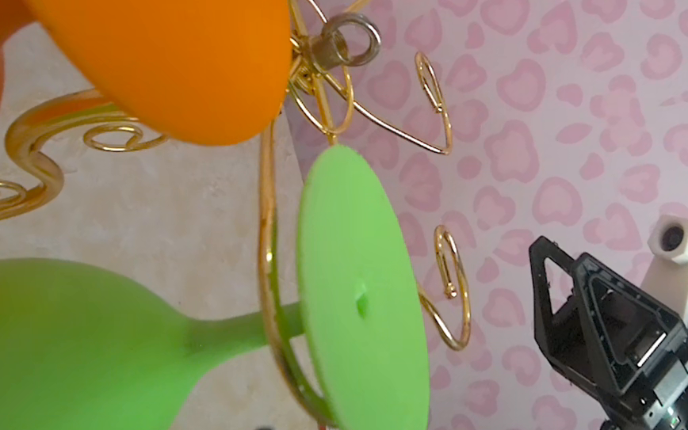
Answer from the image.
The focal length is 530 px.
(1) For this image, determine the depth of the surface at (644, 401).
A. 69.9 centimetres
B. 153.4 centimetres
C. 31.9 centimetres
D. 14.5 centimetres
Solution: C
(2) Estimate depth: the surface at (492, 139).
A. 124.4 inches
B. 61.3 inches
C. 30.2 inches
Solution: C
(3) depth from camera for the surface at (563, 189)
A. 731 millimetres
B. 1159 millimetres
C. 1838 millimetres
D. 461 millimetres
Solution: A
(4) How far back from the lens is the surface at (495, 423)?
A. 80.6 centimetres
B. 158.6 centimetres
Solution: A
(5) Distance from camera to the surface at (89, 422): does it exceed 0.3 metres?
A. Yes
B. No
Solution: B
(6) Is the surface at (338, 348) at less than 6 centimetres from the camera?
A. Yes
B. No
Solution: B
